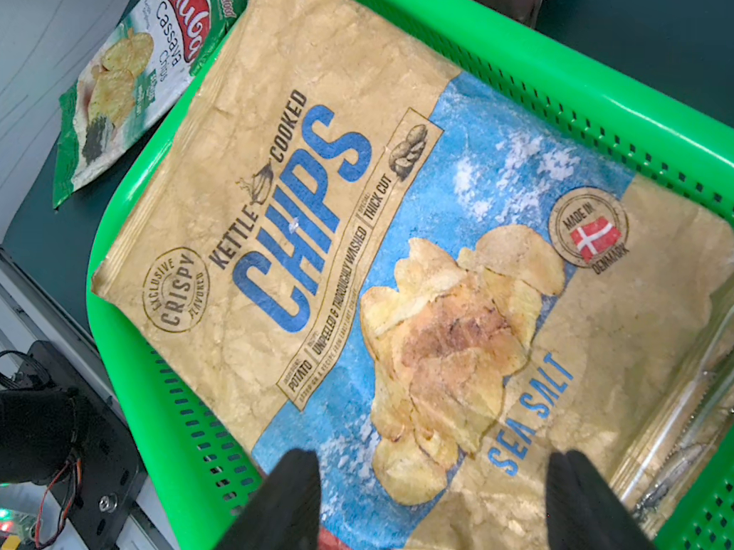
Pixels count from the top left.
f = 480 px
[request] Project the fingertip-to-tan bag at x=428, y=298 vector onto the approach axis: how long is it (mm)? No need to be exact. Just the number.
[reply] 119
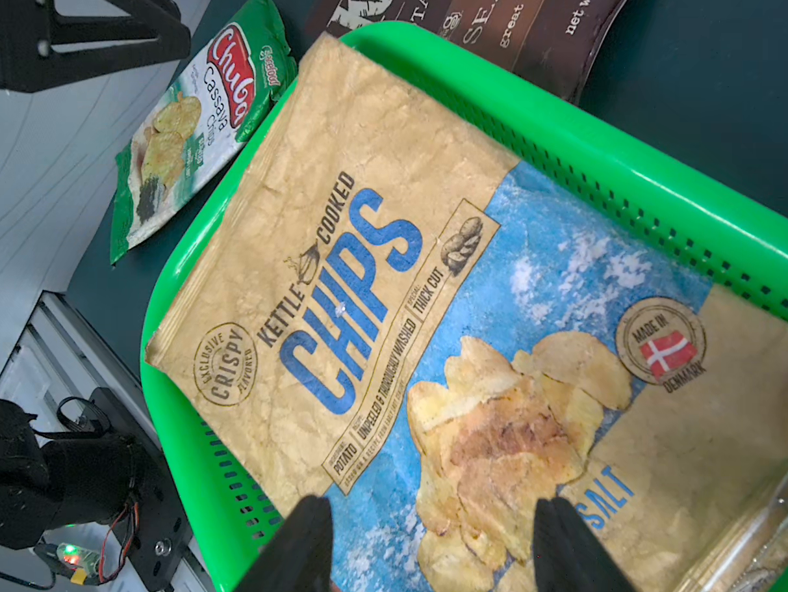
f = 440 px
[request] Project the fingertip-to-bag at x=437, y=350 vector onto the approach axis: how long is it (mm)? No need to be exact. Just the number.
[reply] 110
